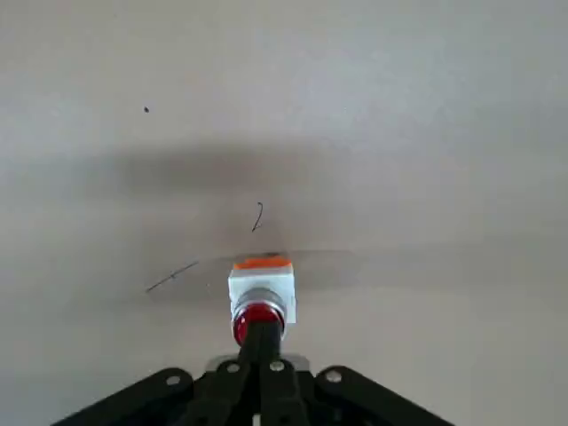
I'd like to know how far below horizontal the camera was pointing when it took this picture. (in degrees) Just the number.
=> 77
